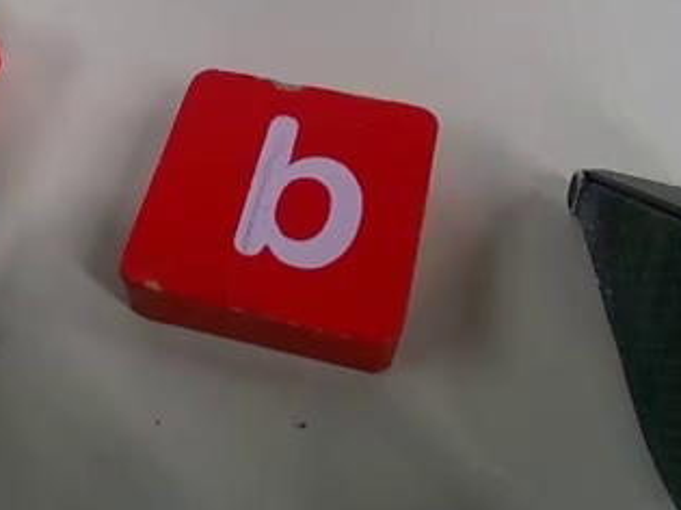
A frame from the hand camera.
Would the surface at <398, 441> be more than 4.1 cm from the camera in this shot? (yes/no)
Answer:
Yes.
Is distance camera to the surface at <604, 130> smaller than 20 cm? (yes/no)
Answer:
Yes.
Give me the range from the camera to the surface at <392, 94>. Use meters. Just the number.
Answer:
0.116
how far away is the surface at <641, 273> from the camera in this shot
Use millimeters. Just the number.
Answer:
93
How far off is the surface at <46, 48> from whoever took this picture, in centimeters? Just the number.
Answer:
11.8
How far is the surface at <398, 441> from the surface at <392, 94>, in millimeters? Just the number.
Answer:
47
